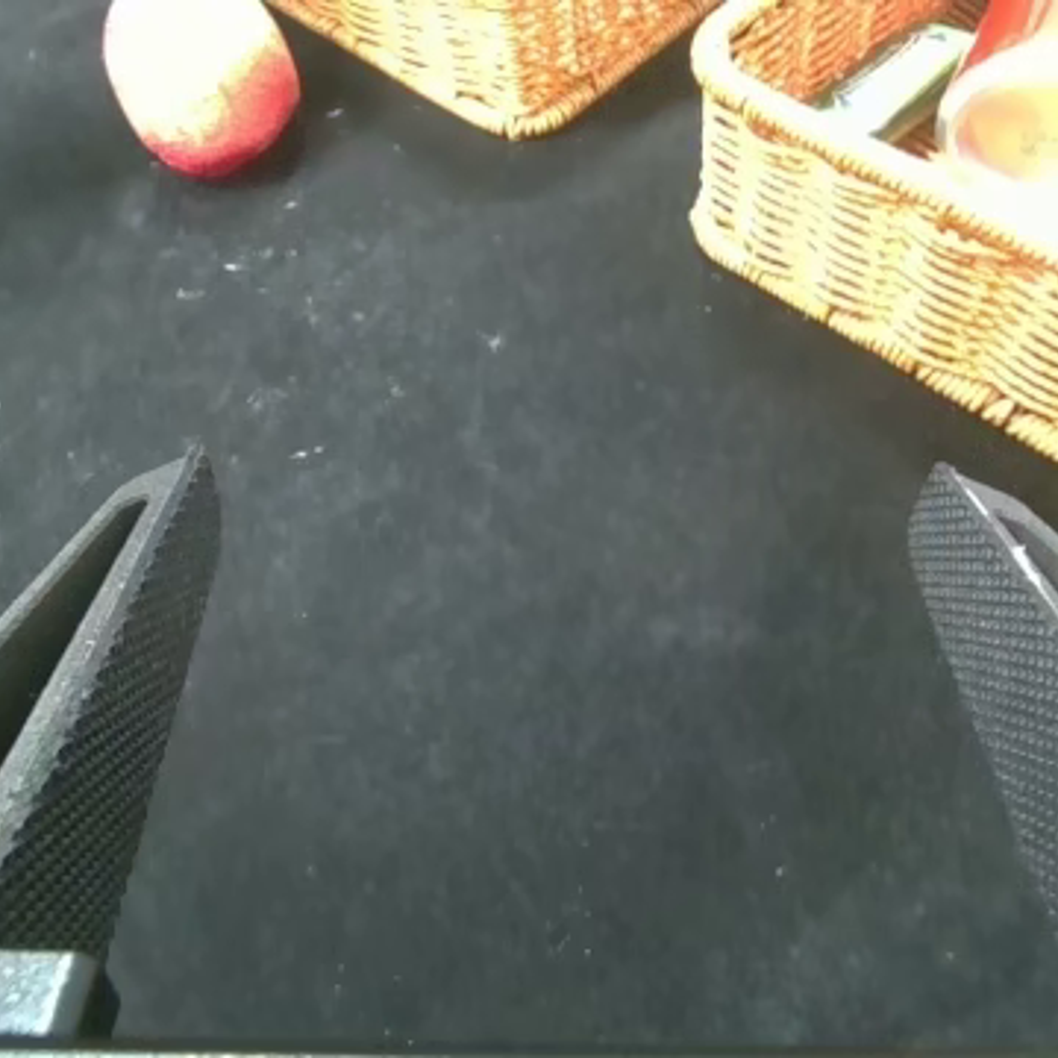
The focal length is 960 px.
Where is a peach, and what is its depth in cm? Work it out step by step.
Position in the image: (201, 80)
Endpoints: (113, 88), (301, 88)
Span in the image = 301 - 113 = 188 px
True span: about 7.1 cm
Depth = focal length * true span / span in the image = 960 * 7.1 / 188 = 36.3 cm
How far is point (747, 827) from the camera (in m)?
0.233
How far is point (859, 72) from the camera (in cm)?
32.8
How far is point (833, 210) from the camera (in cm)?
27.1
